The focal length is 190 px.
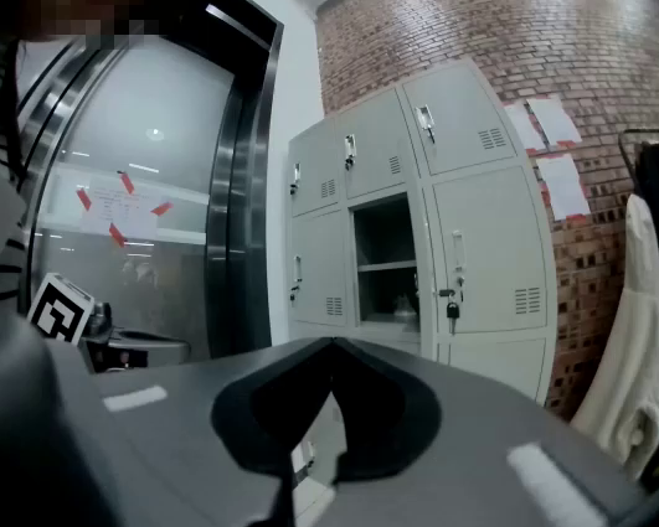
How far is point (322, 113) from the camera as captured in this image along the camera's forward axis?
1.18 meters

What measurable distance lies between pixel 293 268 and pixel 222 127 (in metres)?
0.85

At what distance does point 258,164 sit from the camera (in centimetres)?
72.4

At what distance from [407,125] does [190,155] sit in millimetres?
931

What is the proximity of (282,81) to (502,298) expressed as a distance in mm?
1547

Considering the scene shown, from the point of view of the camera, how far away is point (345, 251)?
636mm

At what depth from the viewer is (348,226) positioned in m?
0.63

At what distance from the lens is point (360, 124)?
1.969ft

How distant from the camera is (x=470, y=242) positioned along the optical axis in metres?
0.41

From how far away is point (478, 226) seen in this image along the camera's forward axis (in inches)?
15.58

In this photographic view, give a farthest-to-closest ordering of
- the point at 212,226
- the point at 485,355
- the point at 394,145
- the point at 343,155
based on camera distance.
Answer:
the point at 212,226, the point at 343,155, the point at 394,145, the point at 485,355

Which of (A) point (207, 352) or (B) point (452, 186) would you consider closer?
(B) point (452, 186)

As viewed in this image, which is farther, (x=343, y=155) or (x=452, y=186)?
(x=343, y=155)

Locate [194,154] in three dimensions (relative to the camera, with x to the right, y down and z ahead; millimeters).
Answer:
(-644, -496, 688)

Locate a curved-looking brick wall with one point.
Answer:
[537,30]

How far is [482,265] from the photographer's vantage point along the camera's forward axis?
392 millimetres

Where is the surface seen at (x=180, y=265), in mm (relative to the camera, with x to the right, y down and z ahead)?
(-602, 21, 653)

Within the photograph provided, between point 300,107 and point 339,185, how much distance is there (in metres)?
0.84
